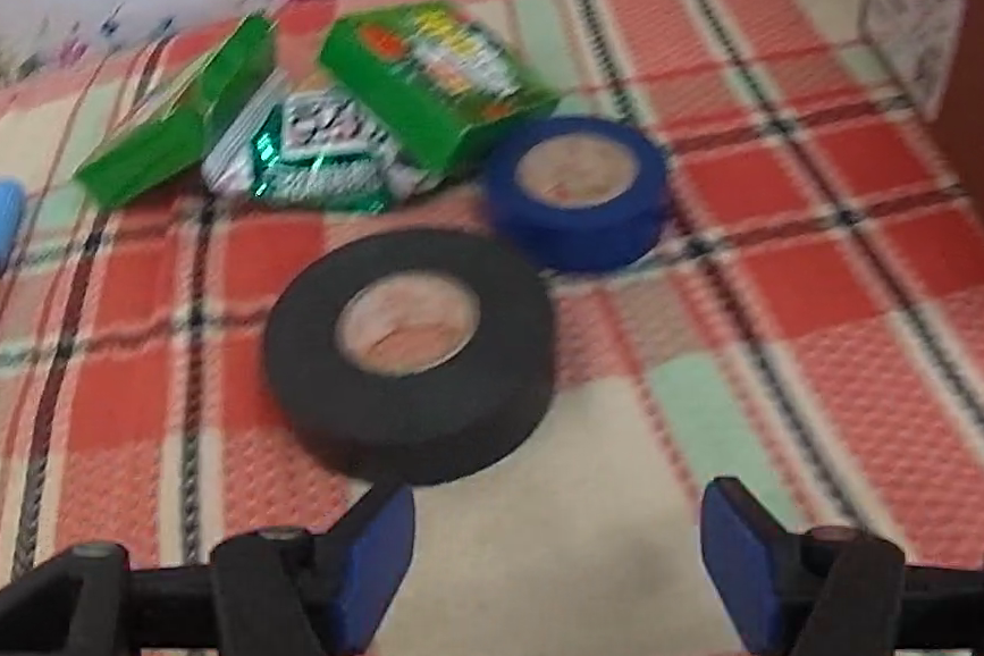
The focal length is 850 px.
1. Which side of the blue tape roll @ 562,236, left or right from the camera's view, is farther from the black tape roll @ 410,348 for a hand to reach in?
right
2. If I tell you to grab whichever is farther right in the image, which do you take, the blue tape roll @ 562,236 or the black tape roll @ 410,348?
the blue tape roll
